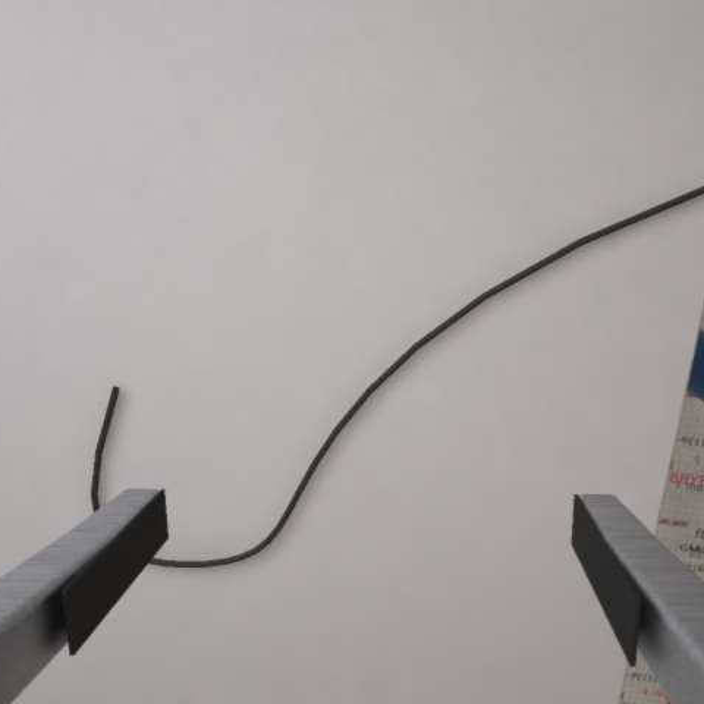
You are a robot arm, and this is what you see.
Looking at the image, does pixel (577, 13) sit to the right of the end effector?
1. No
2. Yes
-> 2. Yes
Compute the up-down displacement of pixel (11, 546) from the gripper's pointing axis in the tool frame.
1. 7 inches down
2. 7 inches up
-> 1. 7 inches down
Checking alignment with pixel (502, 651): does the arm go left or right?
1. left
2. right
-> 2. right
How much approach distance remains between the fingertips and pixel (11, 546)?
1. 8 inches
2. 22 inches
3. 11 inches
4. 16 inches
-> 3. 11 inches
If the hand keeps moving straight where it points, how far until the fingertips are level with pixel (502, 651)?
1. 26 inches
2. 7 inches
3. 11 inches
4. 17 inches
-> 3. 11 inches
Seen from my wrist camera, is pixel (577, 13) above or below my line, and how far?
1. 7 inches down
2. 7 inches up
-> 2. 7 inches up
Forward gap along the tool axis between gripper tips and pixel (577, 13)?
1. 6 inches
2. 2 inches
3. 3 inches
4. 11 inches
-> 4. 11 inches
